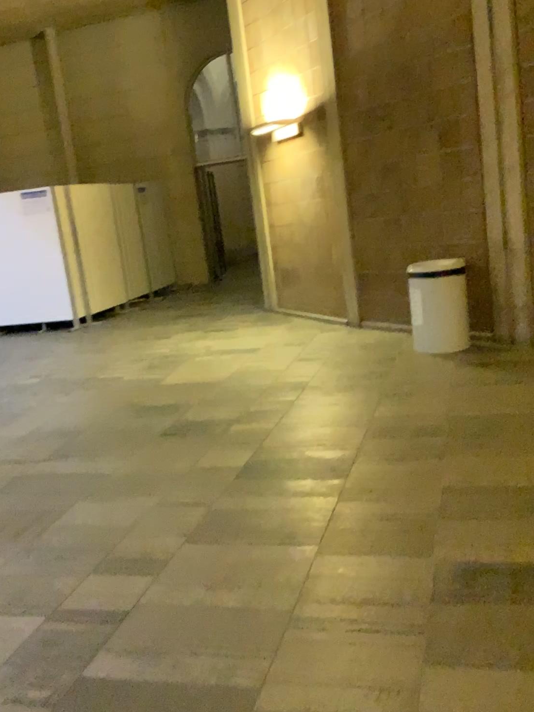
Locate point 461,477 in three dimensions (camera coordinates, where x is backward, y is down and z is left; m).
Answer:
(-3.75, 0.58, -0.93)

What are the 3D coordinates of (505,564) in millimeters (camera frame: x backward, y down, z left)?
(-2852, 756, -861)

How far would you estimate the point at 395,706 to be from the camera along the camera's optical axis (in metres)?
2.14

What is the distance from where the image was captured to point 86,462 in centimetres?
457

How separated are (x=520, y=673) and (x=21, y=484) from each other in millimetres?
2954

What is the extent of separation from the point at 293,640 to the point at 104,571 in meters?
0.99

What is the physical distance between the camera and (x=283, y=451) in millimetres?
4404

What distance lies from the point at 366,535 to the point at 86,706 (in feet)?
4.46

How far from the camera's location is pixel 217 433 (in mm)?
4861

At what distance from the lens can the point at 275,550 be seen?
126 inches

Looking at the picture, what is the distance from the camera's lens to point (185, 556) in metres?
3.21

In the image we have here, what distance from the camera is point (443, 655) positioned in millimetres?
2342

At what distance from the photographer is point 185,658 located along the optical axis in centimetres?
248

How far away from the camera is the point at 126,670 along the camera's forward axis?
96.6 inches

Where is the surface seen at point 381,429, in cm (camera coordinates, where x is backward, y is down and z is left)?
(-458, 44, -67)
